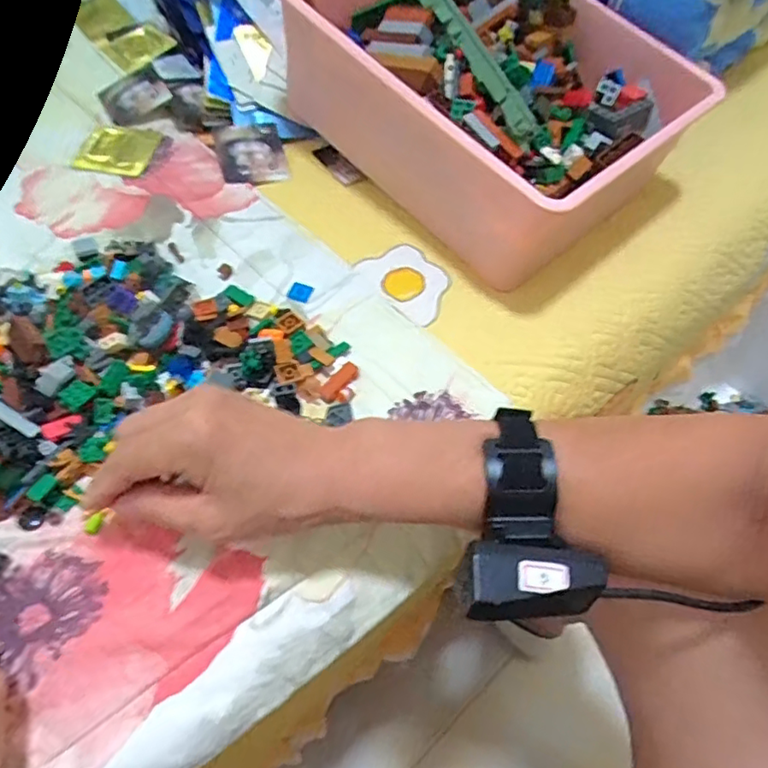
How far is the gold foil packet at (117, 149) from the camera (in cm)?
54.0
